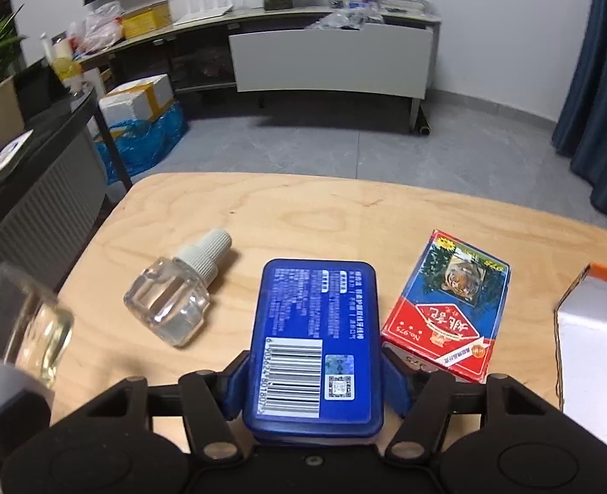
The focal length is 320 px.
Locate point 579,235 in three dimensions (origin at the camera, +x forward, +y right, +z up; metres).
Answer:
(0.206, 0.242, 0.019)

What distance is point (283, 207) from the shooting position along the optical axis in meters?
0.236

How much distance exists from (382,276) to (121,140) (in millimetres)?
1020

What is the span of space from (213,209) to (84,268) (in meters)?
0.115

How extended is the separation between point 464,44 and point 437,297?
4.513 ft

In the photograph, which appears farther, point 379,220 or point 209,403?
point 379,220

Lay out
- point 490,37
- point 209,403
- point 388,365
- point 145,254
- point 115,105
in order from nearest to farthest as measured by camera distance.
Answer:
point 209,403 → point 388,365 → point 145,254 → point 115,105 → point 490,37

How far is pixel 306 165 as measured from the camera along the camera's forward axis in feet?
3.035

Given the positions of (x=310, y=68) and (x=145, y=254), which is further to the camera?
(x=310, y=68)

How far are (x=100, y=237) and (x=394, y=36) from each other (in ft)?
2.838

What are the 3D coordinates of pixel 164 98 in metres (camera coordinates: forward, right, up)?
(0.990, -0.494, 0.541)

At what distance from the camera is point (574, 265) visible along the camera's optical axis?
18.5 cm

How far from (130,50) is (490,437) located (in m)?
1.387

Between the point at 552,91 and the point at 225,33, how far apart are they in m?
1.384

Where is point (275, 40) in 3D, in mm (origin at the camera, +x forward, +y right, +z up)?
(793, -86, 603)

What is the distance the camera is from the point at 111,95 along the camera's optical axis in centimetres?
90.5

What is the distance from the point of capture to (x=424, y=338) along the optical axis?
0.140 m

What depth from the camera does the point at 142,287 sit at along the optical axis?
161 millimetres

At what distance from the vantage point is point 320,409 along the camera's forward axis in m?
0.101

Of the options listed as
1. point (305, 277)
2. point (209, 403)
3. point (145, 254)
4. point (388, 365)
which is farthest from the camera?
point (145, 254)

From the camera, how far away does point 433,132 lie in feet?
3.492

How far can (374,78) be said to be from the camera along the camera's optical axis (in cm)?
84.1

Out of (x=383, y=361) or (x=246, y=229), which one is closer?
(x=383, y=361)
